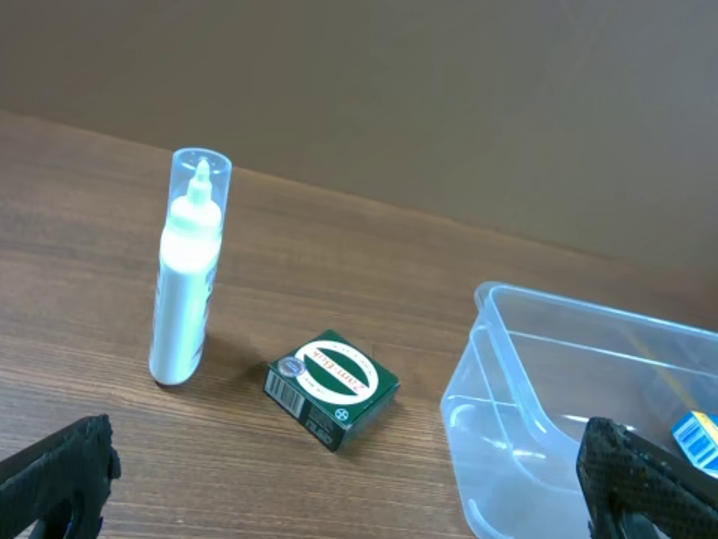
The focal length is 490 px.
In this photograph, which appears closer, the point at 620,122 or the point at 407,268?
the point at 407,268

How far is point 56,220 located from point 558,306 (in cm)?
39.6

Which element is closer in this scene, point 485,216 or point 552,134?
point 552,134

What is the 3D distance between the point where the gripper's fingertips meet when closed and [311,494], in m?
0.19

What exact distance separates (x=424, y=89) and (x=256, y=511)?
18.38 inches

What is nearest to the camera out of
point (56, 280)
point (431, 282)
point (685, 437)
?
point (56, 280)

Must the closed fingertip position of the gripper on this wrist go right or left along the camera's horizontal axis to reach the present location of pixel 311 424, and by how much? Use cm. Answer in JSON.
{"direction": "left", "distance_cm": 2.6}

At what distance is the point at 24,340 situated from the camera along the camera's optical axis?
0.952ft

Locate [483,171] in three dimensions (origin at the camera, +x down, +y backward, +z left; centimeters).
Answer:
(-12.2, -61.0, -15.6)

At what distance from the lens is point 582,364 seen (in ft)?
1.14

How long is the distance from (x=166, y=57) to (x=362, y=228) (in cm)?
28.3

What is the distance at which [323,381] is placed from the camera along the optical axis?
0.30 m

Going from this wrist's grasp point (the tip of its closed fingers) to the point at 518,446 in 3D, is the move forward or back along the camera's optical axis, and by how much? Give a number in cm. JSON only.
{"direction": "forward", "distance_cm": 13.9}

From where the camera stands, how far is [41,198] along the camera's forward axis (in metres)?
0.42

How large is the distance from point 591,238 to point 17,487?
711 millimetres

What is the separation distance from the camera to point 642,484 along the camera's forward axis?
3.00 inches

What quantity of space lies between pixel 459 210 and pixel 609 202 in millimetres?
198

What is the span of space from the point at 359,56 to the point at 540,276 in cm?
32.5

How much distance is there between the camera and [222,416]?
0.29 metres

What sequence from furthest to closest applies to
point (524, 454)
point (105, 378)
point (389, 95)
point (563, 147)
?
point (563, 147)
point (389, 95)
point (105, 378)
point (524, 454)

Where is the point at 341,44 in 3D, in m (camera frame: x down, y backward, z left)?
(-0.243, -0.523, 0.019)

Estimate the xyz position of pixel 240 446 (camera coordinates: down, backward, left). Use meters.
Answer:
(0.101, -0.274, 0.068)

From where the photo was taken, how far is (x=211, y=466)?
10.17 inches

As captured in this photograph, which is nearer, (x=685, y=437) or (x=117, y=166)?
(x=685, y=437)

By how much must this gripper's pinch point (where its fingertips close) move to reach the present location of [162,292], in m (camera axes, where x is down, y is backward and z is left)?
(-0.022, -0.161, 0.102)

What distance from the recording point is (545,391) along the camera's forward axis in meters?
0.36

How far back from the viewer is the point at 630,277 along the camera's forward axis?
2.139 ft
